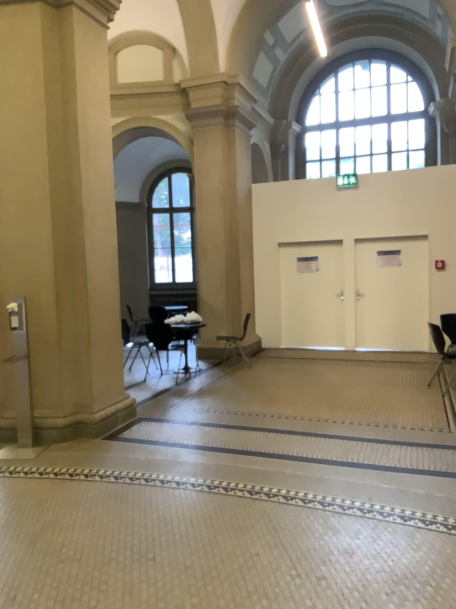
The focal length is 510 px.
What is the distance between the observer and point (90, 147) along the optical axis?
4.86 metres

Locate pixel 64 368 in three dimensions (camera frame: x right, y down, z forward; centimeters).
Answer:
(-153, 61, 475)

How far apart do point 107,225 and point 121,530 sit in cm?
289

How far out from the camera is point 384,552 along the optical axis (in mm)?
2717

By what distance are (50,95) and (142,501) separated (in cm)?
358

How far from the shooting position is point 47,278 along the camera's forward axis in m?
4.62

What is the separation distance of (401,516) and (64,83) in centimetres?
446

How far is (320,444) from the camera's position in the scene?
4.37 m

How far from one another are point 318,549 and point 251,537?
378 mm

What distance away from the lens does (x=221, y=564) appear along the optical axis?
8.69 feet

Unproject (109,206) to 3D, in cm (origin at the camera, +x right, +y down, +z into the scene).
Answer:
(-116, -93, 496)

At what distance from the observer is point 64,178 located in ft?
15.4

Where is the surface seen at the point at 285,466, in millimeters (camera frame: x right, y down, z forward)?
(431, 1257, 3930)

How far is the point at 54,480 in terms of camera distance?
148 inches

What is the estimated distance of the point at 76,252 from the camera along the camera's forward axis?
188 inches

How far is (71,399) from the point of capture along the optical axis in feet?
15.7

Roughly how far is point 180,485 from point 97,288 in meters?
2.12

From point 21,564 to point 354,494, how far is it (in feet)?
6.74
